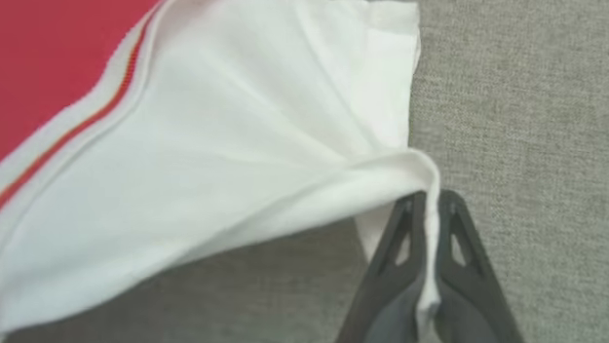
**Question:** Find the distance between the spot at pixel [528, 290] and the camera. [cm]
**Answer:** Roughly 12.5 cm

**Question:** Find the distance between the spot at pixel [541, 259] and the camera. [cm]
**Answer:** Roughly 12.8 cm

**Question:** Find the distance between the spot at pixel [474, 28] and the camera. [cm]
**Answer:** Roughly 17.0 cm

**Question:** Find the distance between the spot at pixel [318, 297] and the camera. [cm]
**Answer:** Roughly 13.8 cm

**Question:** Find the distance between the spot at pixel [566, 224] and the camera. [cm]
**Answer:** Roughly 13.1 cm

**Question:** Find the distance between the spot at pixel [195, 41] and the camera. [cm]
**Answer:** Roughly 16.4 cm

